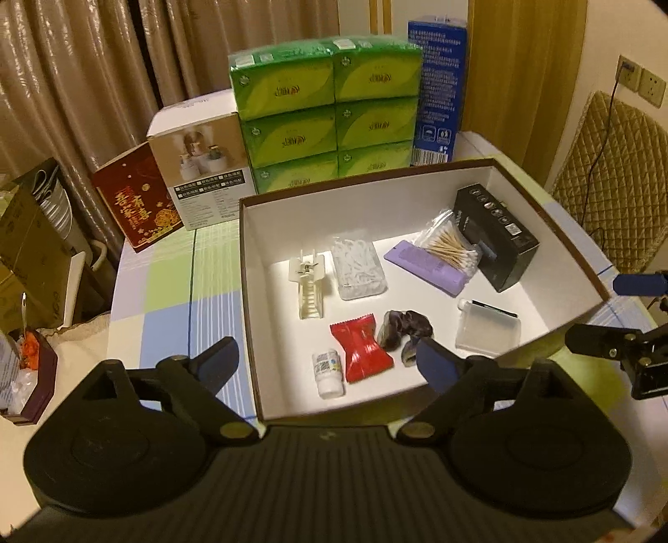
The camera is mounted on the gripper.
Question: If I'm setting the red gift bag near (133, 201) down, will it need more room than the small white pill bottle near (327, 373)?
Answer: Yes.

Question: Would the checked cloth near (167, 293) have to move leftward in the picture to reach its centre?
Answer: No.

